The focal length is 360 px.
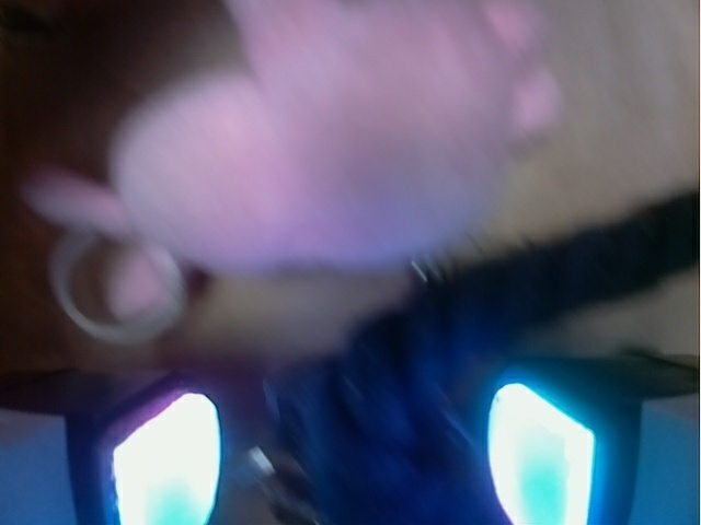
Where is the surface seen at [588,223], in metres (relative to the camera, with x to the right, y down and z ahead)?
(0.055, -0.010, 0.075)

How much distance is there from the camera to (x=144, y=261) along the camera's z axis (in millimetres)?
88

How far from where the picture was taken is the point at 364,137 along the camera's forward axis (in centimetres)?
5.0

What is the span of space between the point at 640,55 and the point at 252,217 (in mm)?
87

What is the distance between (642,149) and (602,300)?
1.33 inches

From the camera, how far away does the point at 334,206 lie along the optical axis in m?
0.056

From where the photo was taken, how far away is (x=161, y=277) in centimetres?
8.9

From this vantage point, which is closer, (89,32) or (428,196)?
(428,196)

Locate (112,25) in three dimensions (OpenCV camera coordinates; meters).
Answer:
(-0.052, -0.057, 0.078)

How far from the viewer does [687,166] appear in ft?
0.229

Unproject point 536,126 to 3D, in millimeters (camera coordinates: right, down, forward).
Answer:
(42, -29, 72)

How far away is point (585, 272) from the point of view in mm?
77

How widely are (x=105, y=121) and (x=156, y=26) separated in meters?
0.025

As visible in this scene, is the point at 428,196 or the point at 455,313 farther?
the point at 455,313

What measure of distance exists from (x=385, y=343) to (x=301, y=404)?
26 millimetres

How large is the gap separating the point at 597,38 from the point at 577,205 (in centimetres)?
3.5

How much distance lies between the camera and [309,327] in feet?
0.286

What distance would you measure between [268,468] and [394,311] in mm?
54

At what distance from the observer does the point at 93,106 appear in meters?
0.082

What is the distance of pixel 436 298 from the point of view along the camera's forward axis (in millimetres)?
82

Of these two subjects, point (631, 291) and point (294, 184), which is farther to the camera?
point (631, 291)
